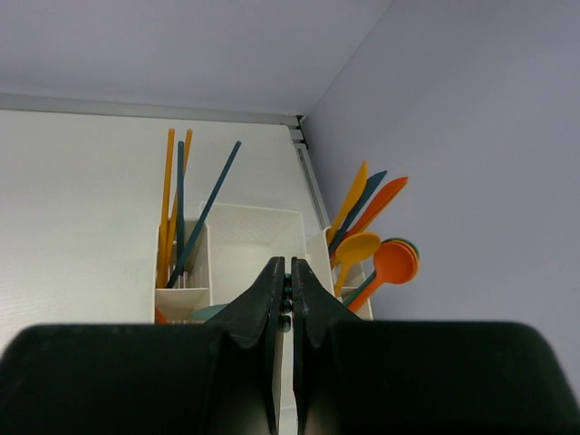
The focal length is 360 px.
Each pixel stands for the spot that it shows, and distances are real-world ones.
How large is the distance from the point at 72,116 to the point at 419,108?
1.432 ft

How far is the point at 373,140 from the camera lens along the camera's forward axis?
1.699 feet

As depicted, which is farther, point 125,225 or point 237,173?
point 237,173

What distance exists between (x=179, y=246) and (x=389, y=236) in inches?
11.71

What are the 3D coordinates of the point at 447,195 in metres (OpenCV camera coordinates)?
(0.190, -0.025, 0.421)

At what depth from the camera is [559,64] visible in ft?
1.038

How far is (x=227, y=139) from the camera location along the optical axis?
0.536 m

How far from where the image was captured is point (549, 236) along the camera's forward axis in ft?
1.088

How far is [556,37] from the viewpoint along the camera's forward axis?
0.317 metres

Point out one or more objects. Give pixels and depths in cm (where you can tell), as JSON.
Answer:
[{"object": "side wall", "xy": [471, 136], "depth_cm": 39.2}, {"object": "white container", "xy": [249, 240], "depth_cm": 46.4}, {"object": "thin teal utensil", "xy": [286, 294]}]

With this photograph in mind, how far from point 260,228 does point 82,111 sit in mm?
280

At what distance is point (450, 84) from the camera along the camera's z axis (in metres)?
0.408

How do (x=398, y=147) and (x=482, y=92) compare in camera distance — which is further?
(x=398, y=147)

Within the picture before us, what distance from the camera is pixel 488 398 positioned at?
0.097 feet

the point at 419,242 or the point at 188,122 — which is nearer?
the point at 419,242

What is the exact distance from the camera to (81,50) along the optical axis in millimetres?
413

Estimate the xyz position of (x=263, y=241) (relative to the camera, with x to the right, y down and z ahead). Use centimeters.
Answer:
(-3.1, 3.3, 47.3)

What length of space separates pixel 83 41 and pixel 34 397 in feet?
1.573
